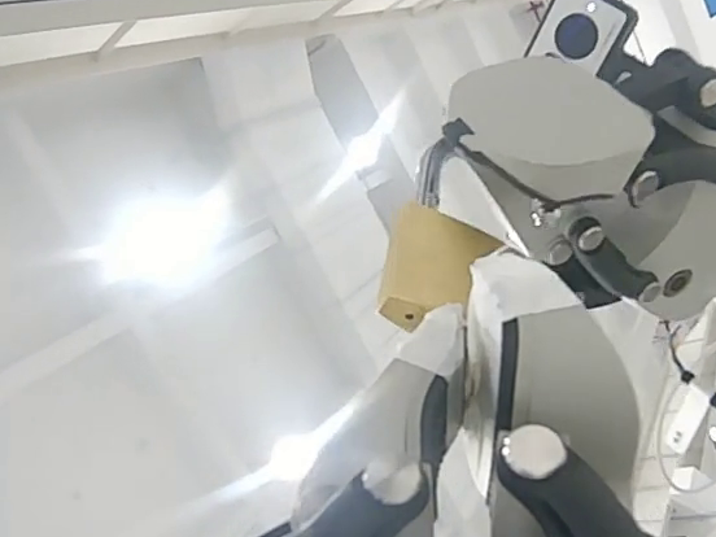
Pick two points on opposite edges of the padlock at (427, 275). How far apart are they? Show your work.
Real size ≈ 3.4 cm
Edge pixels: (400, 329), (455, 220)
Apparent size = √((455 - 400)² + (329 - 220)²) = 122 px
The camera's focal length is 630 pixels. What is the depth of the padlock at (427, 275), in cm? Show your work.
Distance from the camera = focal length · real size / apparent size = 630 · 3.4 / 122 = 17.6 cm
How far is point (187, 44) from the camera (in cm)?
348.2
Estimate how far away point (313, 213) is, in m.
3.979
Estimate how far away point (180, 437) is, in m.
3.309
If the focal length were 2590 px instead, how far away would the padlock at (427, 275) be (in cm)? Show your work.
Distance from the camera = focal length · real size / apparent size = 2590 · 3.4 / 122 = 72.2 cm
